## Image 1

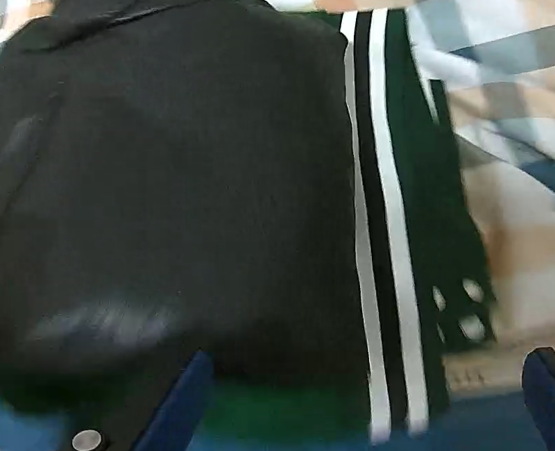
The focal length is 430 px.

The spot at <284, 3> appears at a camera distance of 299 millimeters.
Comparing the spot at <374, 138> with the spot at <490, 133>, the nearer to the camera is the spot at <374, 138>.
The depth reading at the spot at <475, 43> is 257 millimeters.
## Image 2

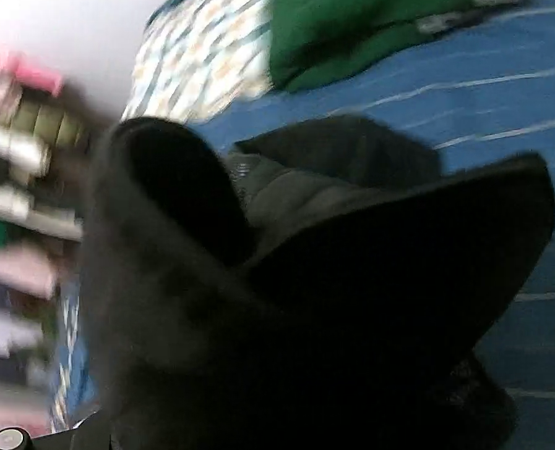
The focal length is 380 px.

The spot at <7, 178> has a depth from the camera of 1385 millimeters.
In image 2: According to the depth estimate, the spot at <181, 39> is 894 millimeters from the camera.
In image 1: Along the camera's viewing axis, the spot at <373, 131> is 213 millimeters out.
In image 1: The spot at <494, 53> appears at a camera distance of 253 millimeters.
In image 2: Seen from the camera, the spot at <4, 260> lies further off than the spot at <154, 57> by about 440 millimeters.
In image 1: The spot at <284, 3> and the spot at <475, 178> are 192 millimeters apart.
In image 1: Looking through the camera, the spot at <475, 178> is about 240 millimeters away.
